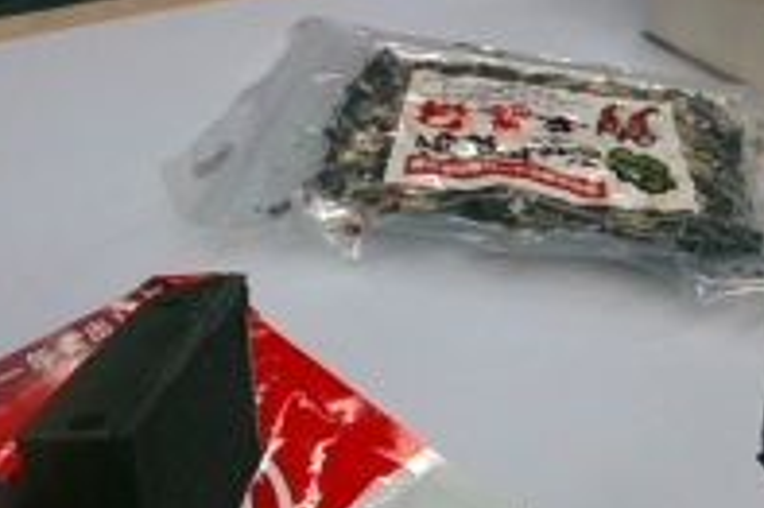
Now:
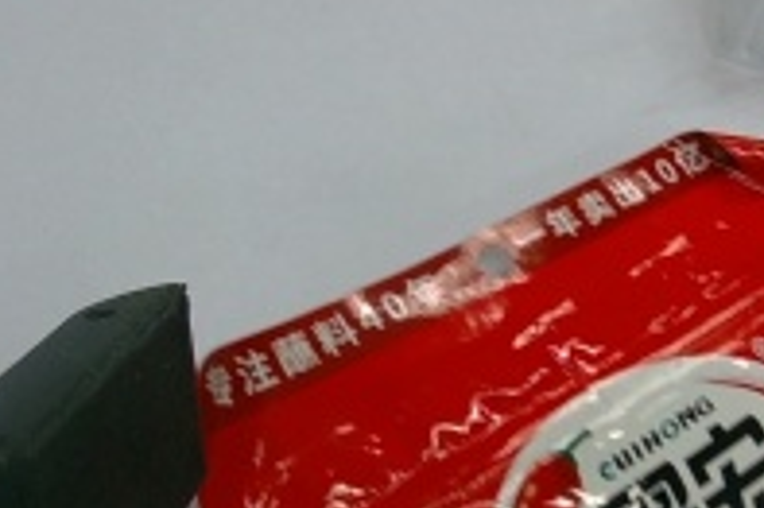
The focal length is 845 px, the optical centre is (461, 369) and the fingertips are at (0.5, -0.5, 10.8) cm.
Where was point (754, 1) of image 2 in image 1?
[242, 184]
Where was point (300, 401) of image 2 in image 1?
out of view
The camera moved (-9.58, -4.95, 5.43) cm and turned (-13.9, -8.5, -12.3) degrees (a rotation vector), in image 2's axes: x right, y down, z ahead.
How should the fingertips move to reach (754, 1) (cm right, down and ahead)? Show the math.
In image 1: (242, 184)
Lens distortion: small
Without the rotation = (242, 184) rotated by (13.9, 8.5, 12.3) degrees = (427, -72)
Disparity in x = 427 - 754 = -327 px
Pixels from centre = 427 - 461 = -34 px
Depth = (focal length * move right - pixels from centre * move ahead) / disparity = (845 * (-9.58) - (-34) * 5.43) / (-327) = (-8095.1 - (-184.62)) / (-327) = -7910.48 / (-327) = 24.2 cm
Right of the camera = (x - centre x) * depth / focal length = (754 - 461) * 24.2 / 845 = 8.4 cm
Down from the camera = (y - centre y) * depth / focal length = (1 - 369) * 24.2 / 845 = -10.5 cm
Offset = (right, down, depth) - fingertips = (8.4, -10.5, 24.2) - (0.5, -0.5, 10.8) = (7.9, -10.0, 13.4) cm
Would the fingertips close on that exact spot? no
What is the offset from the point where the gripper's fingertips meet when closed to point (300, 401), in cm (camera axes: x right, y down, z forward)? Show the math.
In image 1: out of view, so can't triangulate
Depth by eye ~ 15.5 cm
Right of the camera = (x - centre x) * depth / focal length = (300 - 461) * 15.5 / 845 = -3.0 cm
Down from the camera = (y - centre y) * depth / focal length = (401 - 369) * 15.5 / 845 = 0.6 cm
Offset = (right, down, depth) - fingertips = (-3.0, 0.6, 15.5) - (0.5, -0.5, 10.8) = (-3.5, 1.1, 4.7) cm
Would the fingertips close on that exact spot? no
